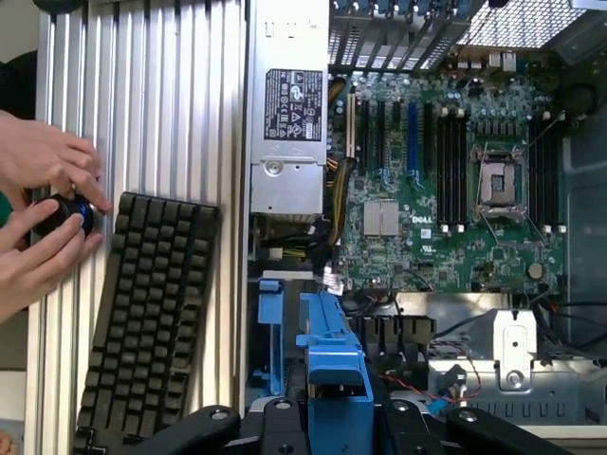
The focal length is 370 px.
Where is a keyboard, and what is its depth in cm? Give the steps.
Location: (153, 308)
Edge pixels: (97, 321), (196, 340)
Span in the image = √((196 − 97)² + (340 − 321)²) = 101 px
Actual span ≈ 12.2 cm
Depth = focal length × actual span ÷ span in the image = 370 × 12.2 ÷ 101 = 44.7 cm
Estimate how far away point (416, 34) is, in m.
0.408
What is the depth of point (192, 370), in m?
0.468
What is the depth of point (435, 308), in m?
0.490
